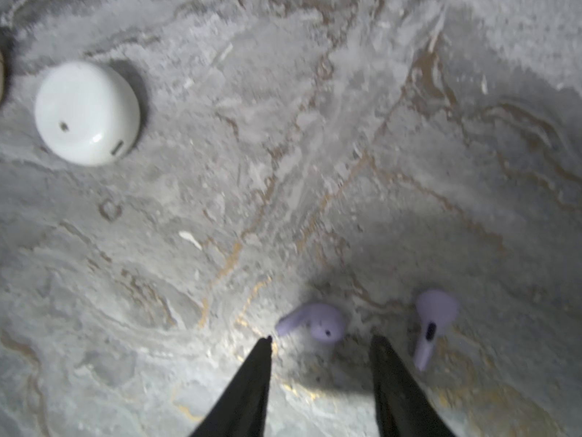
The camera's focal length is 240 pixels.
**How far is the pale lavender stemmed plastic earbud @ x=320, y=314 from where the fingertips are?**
0.8 in in a straight line.

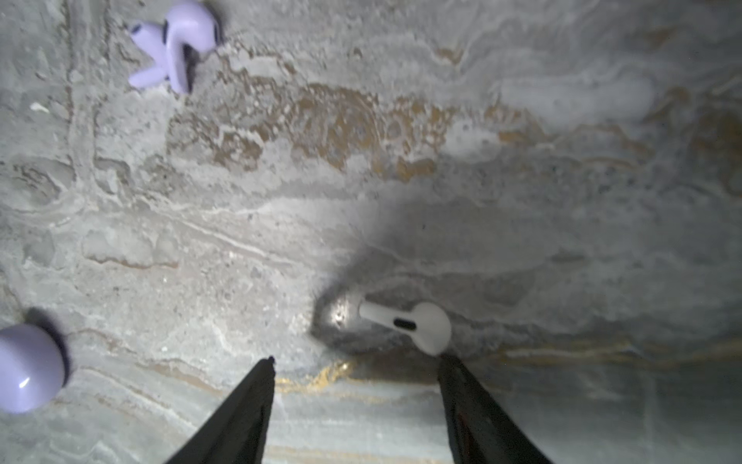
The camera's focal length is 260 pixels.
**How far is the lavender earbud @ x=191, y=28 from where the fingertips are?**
5.2 in in a straight line.

